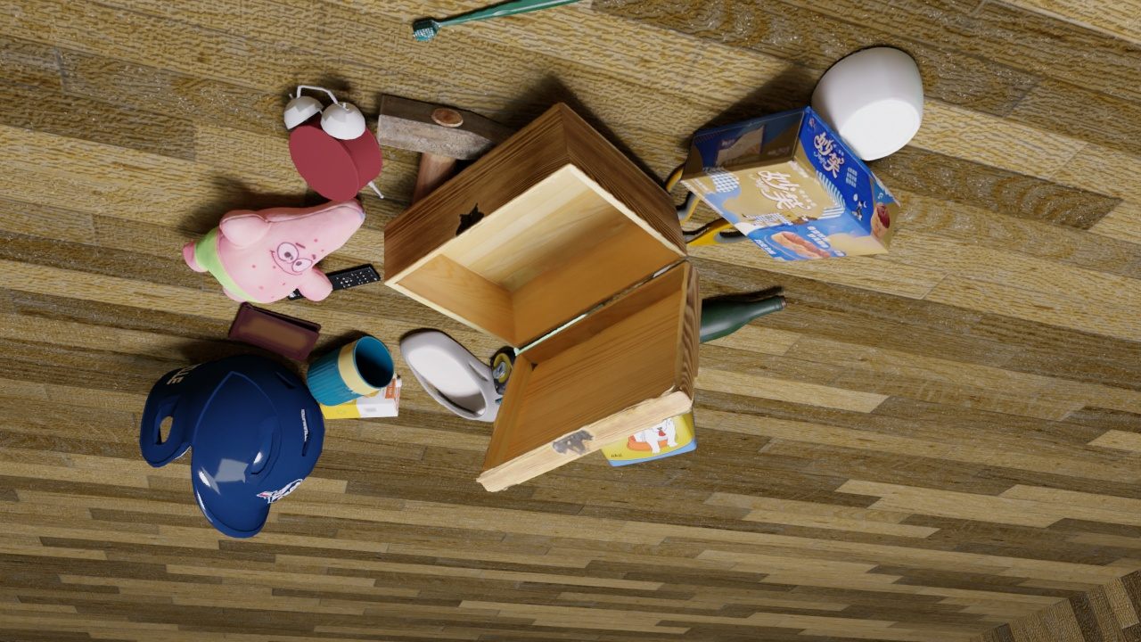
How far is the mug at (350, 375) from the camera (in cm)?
125.3
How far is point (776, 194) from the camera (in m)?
0.894
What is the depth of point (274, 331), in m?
1.199
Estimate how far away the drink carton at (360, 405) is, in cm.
131.7
